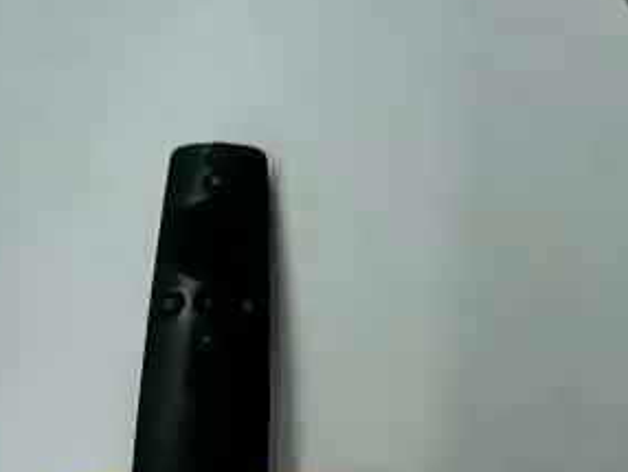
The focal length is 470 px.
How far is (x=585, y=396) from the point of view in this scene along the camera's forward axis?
15.3cm

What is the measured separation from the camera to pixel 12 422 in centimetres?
13.8

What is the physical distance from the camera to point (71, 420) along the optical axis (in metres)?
0.142

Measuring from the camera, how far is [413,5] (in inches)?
9.29

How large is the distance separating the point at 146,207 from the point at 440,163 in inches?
4.88

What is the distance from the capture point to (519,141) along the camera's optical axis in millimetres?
199

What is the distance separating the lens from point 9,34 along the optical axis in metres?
0.230

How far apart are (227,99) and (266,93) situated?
18mm

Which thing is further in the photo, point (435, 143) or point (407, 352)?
point (435, 143)

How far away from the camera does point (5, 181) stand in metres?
0.182

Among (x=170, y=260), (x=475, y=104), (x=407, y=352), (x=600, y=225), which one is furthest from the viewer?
(x=475, y=104)

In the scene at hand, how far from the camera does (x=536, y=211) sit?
184 mm

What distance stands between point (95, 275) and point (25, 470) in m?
0.083

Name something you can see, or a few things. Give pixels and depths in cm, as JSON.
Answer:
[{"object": "black remote", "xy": [207, 341], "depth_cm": 12.0}]

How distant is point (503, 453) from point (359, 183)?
11.7 centimetres

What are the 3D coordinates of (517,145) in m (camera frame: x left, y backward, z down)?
(-0.095, -0.197, -0.040)

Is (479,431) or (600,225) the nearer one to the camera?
(479,431)

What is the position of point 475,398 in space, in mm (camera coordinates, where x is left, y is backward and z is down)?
(-60, -152, 56)
